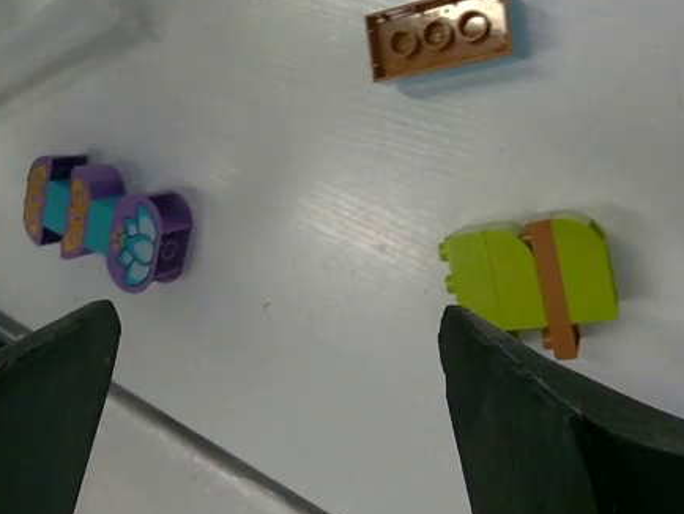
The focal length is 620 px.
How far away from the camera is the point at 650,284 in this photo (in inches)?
11.47

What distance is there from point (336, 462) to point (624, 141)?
0.237m

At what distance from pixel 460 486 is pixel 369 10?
260 mm

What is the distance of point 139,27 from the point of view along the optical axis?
374 millimetres

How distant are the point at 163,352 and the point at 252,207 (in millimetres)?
127

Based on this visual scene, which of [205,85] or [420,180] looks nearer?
[420,180]

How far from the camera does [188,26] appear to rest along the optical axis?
360mm

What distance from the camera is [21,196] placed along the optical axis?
443 mm

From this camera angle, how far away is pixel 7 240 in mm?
458

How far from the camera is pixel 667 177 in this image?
0.919 ft

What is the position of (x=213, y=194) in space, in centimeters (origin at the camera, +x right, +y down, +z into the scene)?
(-7.9, -3.8, 37.5)

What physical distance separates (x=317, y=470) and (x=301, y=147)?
19.6 cm

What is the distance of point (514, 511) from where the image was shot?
0.100 metres

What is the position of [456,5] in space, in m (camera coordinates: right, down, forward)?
(0.051, -0.113, 0.279)

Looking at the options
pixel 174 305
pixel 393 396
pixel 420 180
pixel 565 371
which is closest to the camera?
pixel 565 371

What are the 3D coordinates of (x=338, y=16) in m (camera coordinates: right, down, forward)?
(-0.002, -0.127, 0.323)

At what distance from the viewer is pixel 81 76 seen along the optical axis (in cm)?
39.9

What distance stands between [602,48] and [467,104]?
0.208 feet

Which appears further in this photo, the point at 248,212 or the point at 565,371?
the point at 248,212

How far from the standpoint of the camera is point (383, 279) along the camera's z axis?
1.122 feet

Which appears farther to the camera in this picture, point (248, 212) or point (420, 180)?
point (248, 212)

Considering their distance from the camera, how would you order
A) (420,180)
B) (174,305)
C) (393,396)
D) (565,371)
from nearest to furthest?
1. (565,371)
2. (420,180)
3. (393,396)
4. (174,305)

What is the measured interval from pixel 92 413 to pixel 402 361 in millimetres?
233
